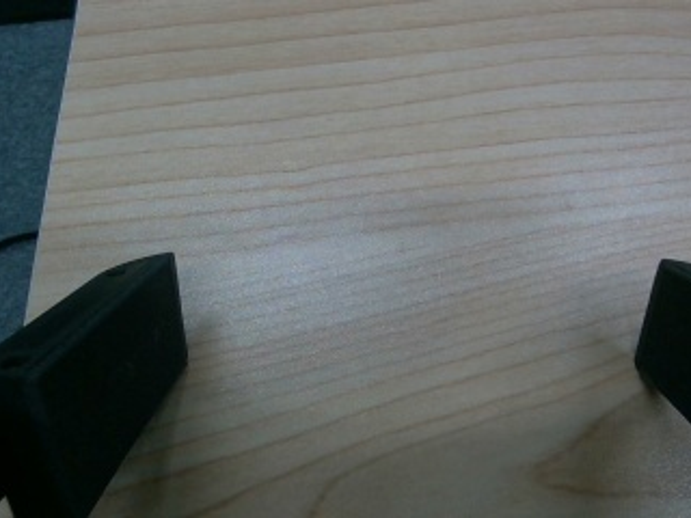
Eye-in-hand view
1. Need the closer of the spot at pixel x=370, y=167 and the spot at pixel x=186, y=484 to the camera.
the spot at pixel x=186, y=484
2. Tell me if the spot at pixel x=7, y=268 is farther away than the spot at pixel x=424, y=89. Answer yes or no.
yes
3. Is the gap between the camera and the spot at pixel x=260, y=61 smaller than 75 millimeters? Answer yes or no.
no
